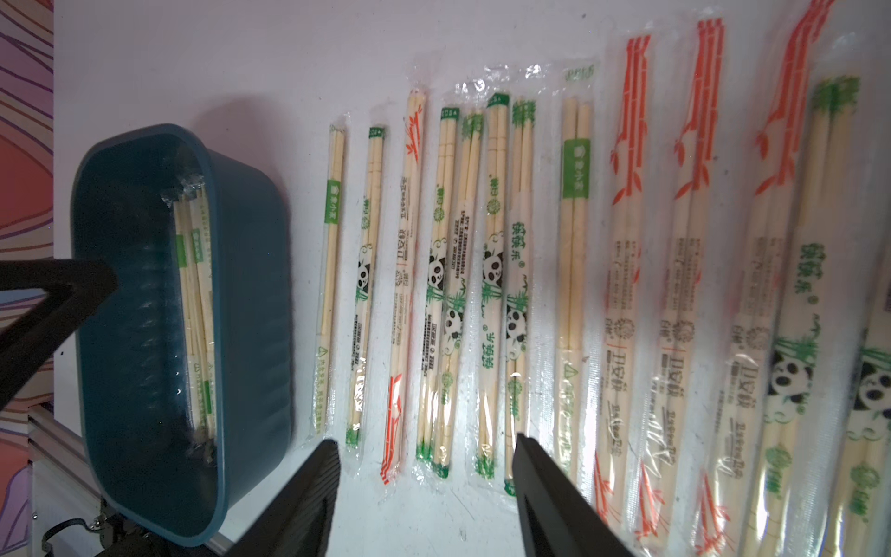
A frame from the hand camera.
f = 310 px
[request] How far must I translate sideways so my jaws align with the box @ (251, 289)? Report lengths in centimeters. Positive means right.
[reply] -12
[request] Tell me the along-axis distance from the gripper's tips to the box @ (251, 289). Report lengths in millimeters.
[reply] 111
